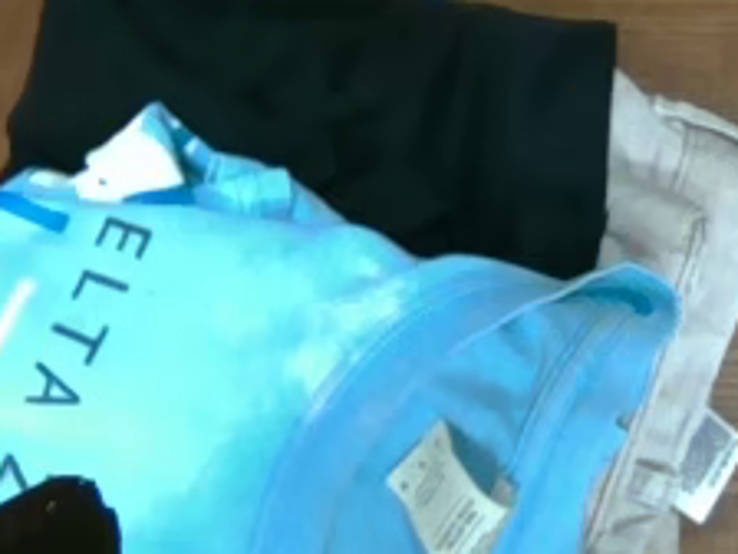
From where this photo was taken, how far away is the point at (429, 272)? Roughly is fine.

317 mm

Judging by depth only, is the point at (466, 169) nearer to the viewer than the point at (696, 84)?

yep

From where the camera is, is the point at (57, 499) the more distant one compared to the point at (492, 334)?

nope

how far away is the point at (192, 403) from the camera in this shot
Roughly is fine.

315 mm

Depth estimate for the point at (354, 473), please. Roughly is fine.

311 mm

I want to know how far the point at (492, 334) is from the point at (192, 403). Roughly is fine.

83 mm

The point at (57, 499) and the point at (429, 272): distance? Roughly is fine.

224 mm

